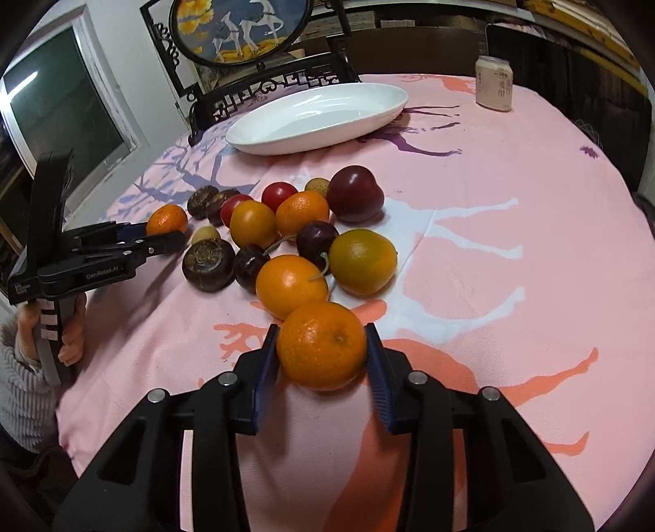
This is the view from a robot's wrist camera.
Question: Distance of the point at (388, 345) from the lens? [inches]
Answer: 4.8

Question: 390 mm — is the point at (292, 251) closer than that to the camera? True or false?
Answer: True.

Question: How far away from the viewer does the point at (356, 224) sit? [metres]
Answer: 0.179

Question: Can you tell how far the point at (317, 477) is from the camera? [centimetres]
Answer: 8.7

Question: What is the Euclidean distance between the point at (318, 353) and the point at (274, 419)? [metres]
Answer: 0.051

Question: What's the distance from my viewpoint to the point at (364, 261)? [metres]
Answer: 0.124

